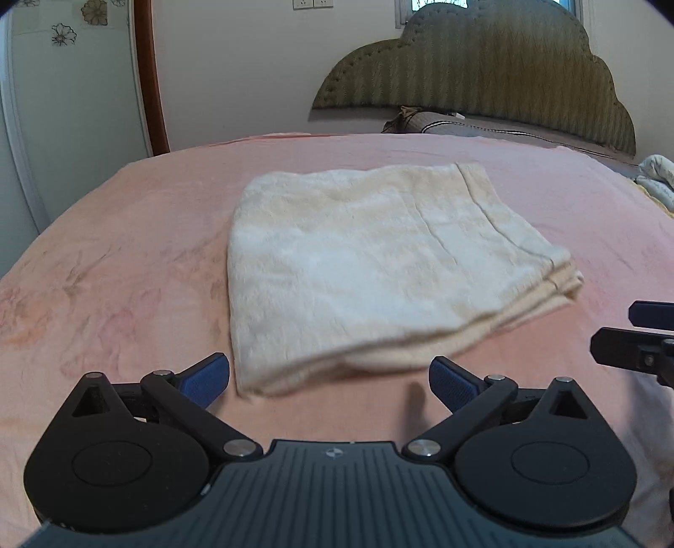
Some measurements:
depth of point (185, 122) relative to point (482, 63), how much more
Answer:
18.7 centimeters
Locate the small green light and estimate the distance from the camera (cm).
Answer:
not found
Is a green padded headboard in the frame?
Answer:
yes
